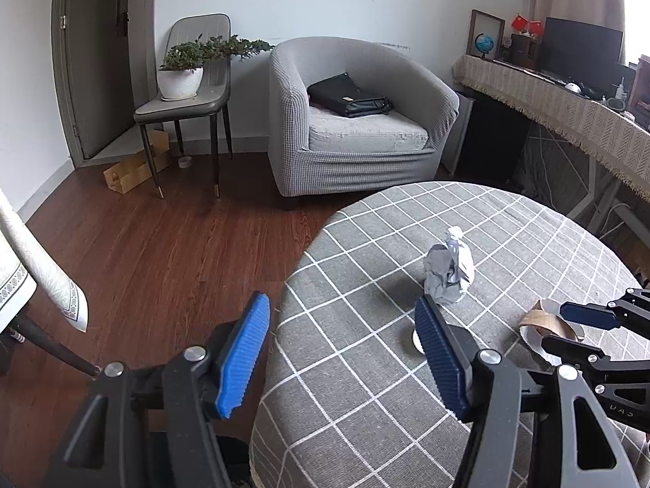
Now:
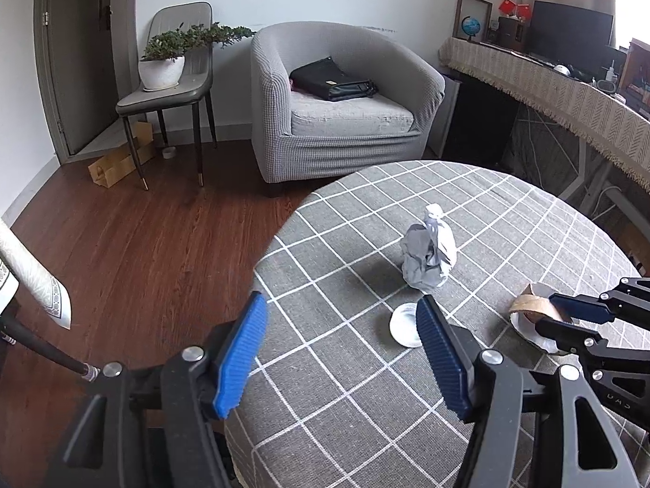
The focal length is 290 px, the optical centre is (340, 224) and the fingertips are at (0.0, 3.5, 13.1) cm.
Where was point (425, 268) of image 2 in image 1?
[446, 284]
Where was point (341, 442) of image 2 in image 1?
[369, 441]
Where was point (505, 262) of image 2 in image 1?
[517, 280]
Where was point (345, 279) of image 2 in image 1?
[372, 294]
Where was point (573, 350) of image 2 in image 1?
[577, 365]
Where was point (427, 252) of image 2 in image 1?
[448, 271]
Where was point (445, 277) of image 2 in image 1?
[463, 294]
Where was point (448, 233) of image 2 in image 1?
[467, 253]
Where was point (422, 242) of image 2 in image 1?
[444, 261]
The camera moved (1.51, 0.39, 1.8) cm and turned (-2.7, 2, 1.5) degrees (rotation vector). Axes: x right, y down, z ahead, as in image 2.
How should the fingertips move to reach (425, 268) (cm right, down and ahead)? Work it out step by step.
Same point in image 1: (446, 284)
Lens distortion: too large to triangulate
Depth ≈ 19.1 cm
Right of the camera ≈ 5.9 cm
Down from the camera ≈ 3.0 cm
Offset = (right, down, depth) - fingertips = (5.9, 3.0, 19.1) - (0.0, 3.5, 13.1) = (5.9, -0.5, 6.0) cm
Between the fingers? no
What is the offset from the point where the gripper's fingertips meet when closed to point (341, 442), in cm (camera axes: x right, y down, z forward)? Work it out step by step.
Same point in image 1: (369, 441)
Lens distortion: too large to triangulate
Depth ≈ 12.4 cm
Right of the camera ≈ 0.1 cm
Down from the camera ≈ 11.8 cm
Offset = (right, down, depth) - fingertips = (0.1, 11.8, 12.4) - (0.0, 3.5, 13.1) = (0.1, 8.3, -0.7) cm
Between the fingers? no
